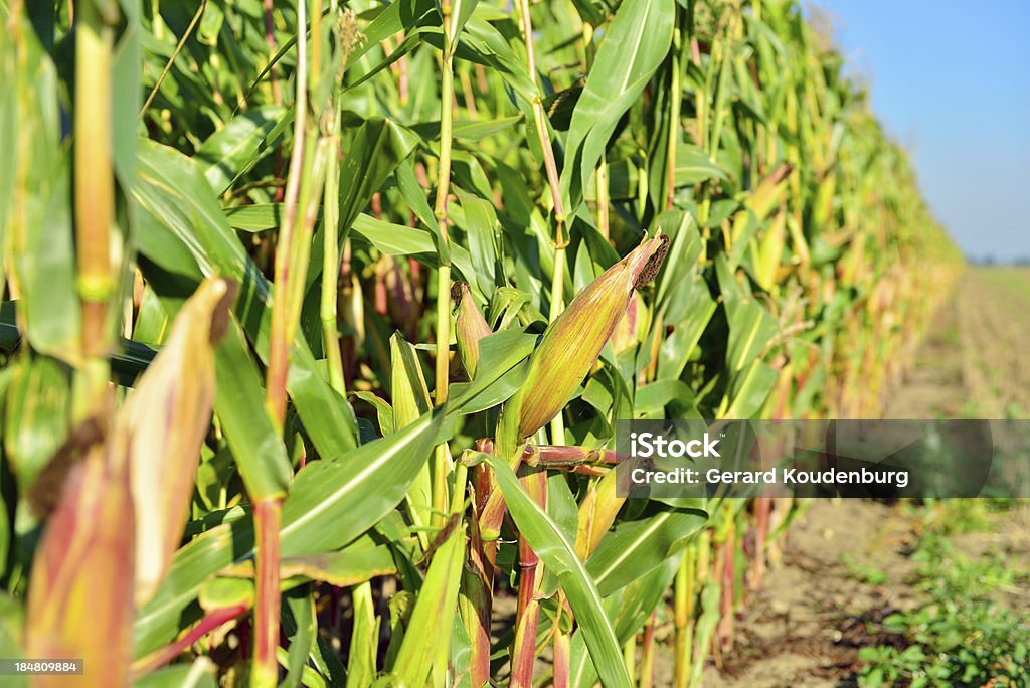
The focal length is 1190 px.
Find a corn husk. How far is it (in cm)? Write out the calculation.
Location: (171, 431)
Edge pixels: (137, 600), (205, 283)
Span in pixels = √((205 − 137)² + (600 − 283)²) = 324 px
Physical span ≈ 24.6 cm
Distance from the camera = focal length × physical span ÷ span in pixels = 1190 × 24.6 ÷ 324 = 90.4 cm
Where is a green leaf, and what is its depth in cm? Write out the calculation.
Location: (229, 259)
Edge pixels: (143, 144), (350, 447)
Span in pixels = √((350 − 143)² + (447 − 144)²) = 367 px
Physical span ≈ 35.1 cm
Distance from the camera = focal length × physical span ÷ span in pixels = 1190 × 35.1 ÷ 367 = 113.8 cm
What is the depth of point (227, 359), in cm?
101.2
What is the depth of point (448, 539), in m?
1.253
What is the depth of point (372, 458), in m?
1.152
